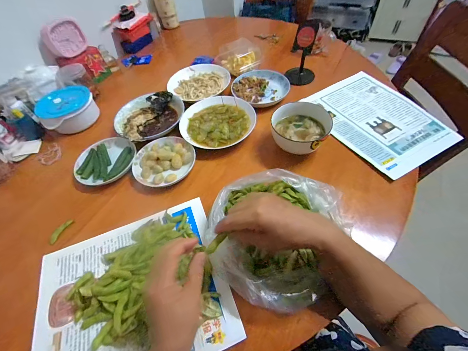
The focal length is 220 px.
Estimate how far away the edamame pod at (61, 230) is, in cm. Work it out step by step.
Opposite edges: (72, 219), (50, 244)
Real size ≈ 7.3 cm
Size in the image = √((72 − 50)² + (244 − 219)²) = 33 px
Distance from the camera = focal length × real size ÷ size in the image = 220 × 7.3 ÷ 33 = 48.7 cm
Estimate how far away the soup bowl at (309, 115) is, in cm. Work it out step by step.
Opposite edges: (271, 125), (333, 125)
Real size ≈ 14.9 cm
Size in the image = 333 − 271 = 62 px
Distance from the camera = focal length × real size ÷ size in the image = 220 × 14.9 ÷ 62 = 52.9 cm
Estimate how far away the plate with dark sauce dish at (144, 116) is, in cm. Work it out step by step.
Opposite edges: (114, 128), (184, 105)
Real size ≈ 21.7 cm
Size in the image = √((184 − 114)² + (128 − 105)²) = 74 px
Distance from the camera = focal length × real size ÷ size in the image = 220 × 21.7 ÷ 74 = 64.5 cm
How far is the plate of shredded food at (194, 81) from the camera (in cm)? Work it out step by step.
Opposite edges: (168, 91), (228, 71)
Real size ≈ 21.0 cm
Size in the image = √((228 − 168)² + (91 − 71)²) = 63 px
Distance from the camera = focal length × real size ÷ size in the image = 220 × 21.0 ÷ 63 = 73.3 cm
